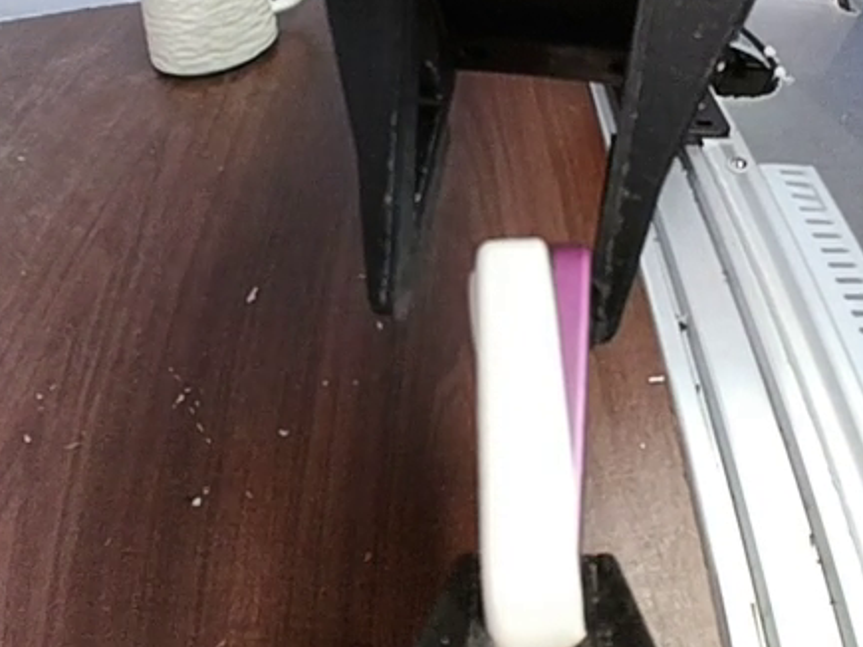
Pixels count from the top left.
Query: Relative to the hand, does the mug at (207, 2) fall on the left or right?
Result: Left, judging by the image.
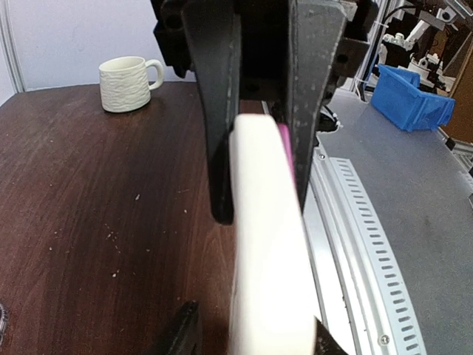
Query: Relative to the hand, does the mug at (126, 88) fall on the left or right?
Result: Left, judging by the image.
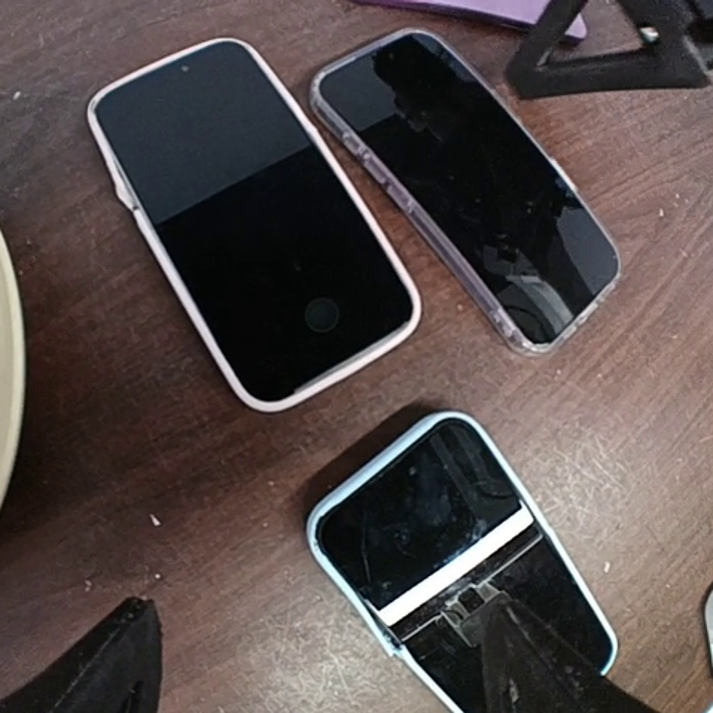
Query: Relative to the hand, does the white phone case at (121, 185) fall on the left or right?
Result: Left, judging by the image.
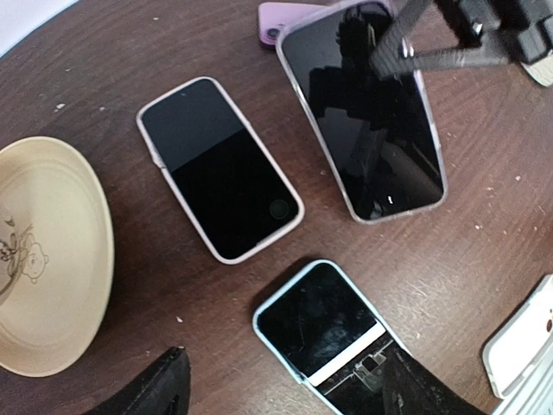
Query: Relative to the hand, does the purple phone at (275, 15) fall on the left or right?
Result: Left, judging by the image.
